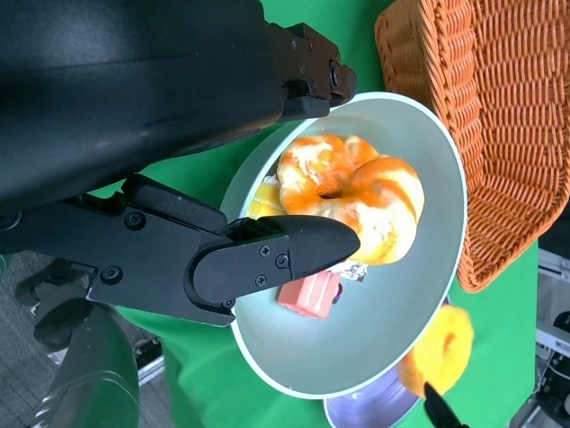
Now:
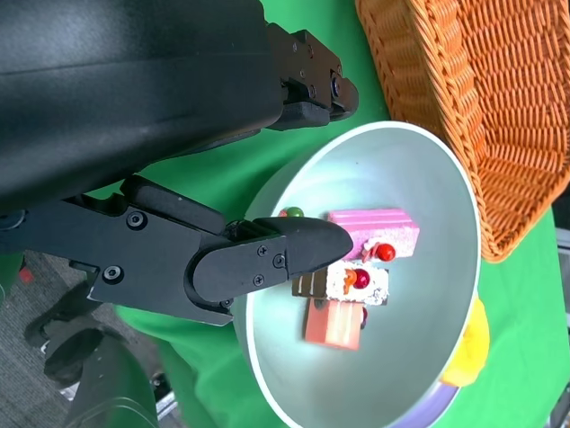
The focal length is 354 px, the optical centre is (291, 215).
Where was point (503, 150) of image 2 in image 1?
[498, 182]
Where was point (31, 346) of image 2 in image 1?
[20, 304]
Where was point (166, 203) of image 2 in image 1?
on the gripper
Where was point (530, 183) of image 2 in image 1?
[518, 218]
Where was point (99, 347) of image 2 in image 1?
[88, 317]
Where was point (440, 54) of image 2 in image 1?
[447, 98]
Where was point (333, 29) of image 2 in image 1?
[349, 53]
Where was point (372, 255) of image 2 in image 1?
moved
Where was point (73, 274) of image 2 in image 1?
hidden
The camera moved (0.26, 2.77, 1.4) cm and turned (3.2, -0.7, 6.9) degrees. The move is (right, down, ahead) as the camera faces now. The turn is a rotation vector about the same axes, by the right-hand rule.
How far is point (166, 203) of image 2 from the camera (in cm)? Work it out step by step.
Match in image 1: it moves with the camera, so can't triangulate
Depth ≈ 10.7 cm
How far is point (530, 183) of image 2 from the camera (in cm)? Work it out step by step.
Match in image 1: (518, 218)
Lens distortion: small
With the camera's turn undone = (518, 218) rotated by (-3.2, 0.7, -6.9) degrees = (524, 210)
Shift in y = 210 − 183 = 27 px
Pixels from centre = 210 − 215 = -5 px
Depth = (focal length × move down − pixels from centre × move ahead) ÷ shift = (354 × 2.77 − (-5) × 1.4) ÷ 27 = (980.58 − (-7)) ÷ 27 = 987.58 ÷ 27 = 36.6 cm
